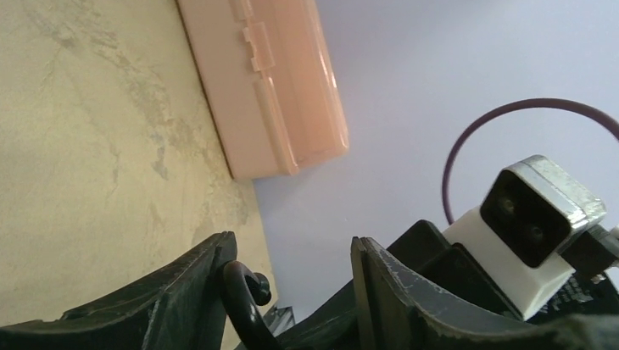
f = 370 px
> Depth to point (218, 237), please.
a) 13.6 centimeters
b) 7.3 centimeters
a)
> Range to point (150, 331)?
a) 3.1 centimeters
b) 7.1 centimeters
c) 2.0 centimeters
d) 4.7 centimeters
b)
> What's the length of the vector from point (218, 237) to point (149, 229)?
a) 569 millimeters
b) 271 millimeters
b)
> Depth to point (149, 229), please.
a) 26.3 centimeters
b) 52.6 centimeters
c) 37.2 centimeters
c)
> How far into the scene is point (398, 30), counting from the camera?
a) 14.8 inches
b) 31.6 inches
b)
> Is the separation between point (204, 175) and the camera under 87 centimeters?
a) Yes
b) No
a)
